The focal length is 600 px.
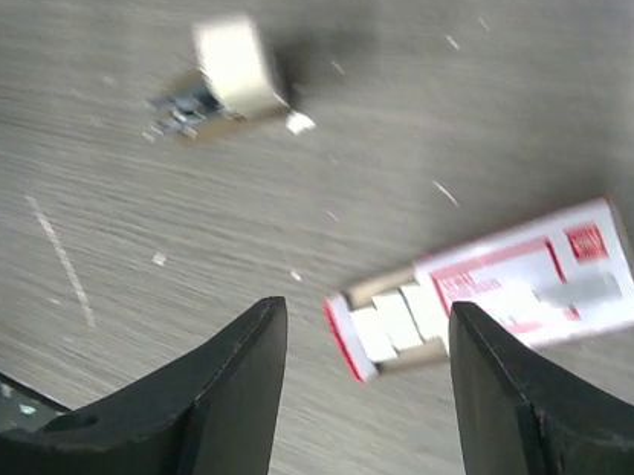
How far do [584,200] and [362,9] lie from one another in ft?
0.33

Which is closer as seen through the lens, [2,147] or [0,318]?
[2,147]

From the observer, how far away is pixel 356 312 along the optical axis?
231 millimetres

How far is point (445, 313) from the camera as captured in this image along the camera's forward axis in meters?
0.20

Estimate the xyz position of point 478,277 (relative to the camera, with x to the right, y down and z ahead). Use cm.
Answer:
(5.4, 1.3, 19.5)

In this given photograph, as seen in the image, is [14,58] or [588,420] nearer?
[588,420]

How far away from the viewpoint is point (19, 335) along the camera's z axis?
379mm

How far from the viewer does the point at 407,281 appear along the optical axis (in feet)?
0.71

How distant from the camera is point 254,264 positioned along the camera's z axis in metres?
0.26

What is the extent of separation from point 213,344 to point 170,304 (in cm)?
19.4

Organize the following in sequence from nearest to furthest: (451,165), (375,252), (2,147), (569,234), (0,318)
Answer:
(569,234), (451,165), (375,252), (2,147), (0,318)

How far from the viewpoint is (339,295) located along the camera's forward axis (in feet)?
0.78

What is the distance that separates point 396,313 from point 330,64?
0.312 ft

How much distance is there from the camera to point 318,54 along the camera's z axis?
0.22 meters

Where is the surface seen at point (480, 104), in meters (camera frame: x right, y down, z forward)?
(0.054, -0.044, 0.195)

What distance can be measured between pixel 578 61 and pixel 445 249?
0.08m

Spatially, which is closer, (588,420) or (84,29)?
(588,420)

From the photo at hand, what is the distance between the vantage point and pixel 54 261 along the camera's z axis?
34.2 cm

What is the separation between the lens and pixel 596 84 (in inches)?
6.84

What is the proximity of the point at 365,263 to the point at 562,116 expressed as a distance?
0.09m

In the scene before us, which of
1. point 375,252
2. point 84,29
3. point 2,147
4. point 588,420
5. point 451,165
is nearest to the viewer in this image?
point 588,420

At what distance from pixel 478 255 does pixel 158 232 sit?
0.529ft

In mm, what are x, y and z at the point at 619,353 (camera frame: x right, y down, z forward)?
(99, 38, 188)
